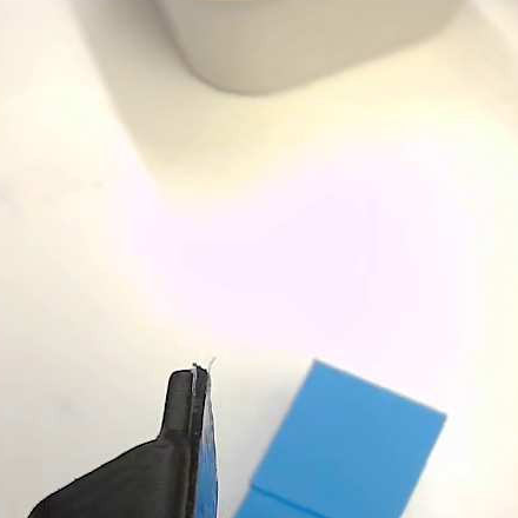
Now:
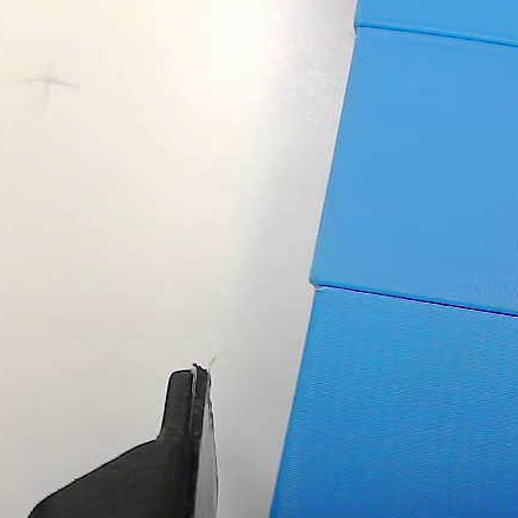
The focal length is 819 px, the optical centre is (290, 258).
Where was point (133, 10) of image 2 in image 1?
[145, 372]
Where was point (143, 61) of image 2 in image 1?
[140, 414]
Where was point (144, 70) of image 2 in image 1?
[140, 420]
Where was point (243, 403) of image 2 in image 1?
out of view
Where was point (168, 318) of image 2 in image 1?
out of view
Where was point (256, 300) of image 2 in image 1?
out of view
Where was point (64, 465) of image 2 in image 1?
out of view
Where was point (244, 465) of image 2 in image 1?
out of view
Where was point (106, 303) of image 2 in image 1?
out of view
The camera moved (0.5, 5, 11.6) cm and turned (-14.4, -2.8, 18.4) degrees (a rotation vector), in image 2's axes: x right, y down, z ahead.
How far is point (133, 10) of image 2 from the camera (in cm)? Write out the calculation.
In image 1: (145, 372)
Lens distortion: too large to triangulate
Depth by eye ≈ 22.0 cm
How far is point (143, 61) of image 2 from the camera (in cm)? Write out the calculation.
In image 1: (140, 414)
Lens distortion: too large to triangulate
Depth by eye ≈ 21.5 cm
